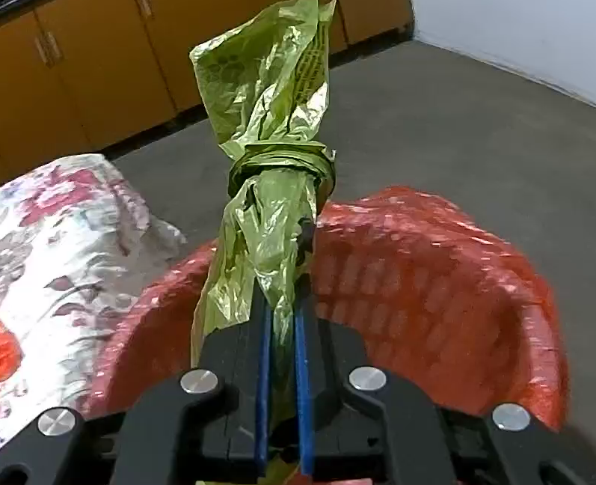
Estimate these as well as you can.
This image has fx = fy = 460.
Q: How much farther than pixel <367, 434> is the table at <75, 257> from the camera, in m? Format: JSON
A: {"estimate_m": 0.322}
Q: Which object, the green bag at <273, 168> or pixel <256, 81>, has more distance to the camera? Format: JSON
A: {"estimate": "pixel <256, 81>"}
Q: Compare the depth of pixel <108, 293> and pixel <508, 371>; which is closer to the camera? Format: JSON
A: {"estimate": "pixel <508, 371>"}
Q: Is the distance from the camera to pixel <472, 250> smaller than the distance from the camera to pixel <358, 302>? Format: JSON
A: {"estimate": true}
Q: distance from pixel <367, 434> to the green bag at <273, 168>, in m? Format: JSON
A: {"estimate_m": 0.085}
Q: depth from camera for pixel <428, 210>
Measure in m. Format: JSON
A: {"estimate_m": 0.323}
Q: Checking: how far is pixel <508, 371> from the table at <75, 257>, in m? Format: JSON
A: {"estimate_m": 0.366}
